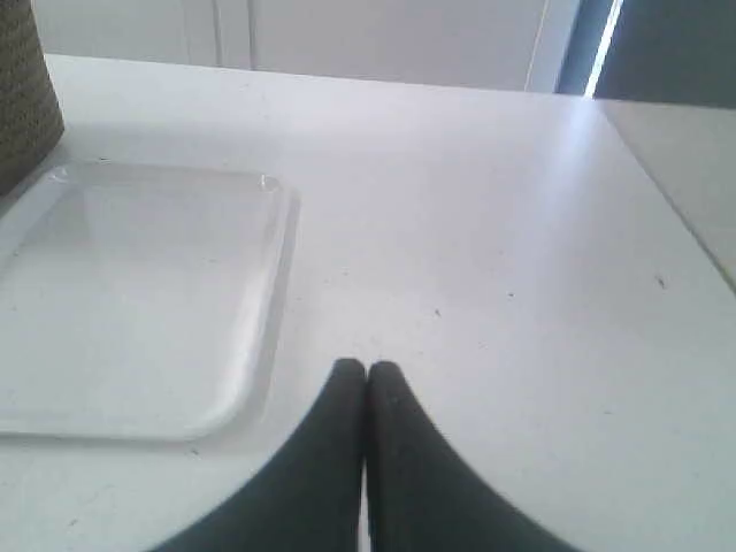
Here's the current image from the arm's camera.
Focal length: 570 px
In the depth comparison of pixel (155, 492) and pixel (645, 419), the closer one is pixel (155, 492).
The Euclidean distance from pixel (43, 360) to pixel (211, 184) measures 8 in.
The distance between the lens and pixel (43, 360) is 13 in.
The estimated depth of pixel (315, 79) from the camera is 28 in.
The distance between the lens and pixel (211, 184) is 19 in.
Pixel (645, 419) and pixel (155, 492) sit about 10 in from each other.
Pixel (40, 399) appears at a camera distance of 12 in.
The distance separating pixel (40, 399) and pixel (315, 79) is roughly 20 in.
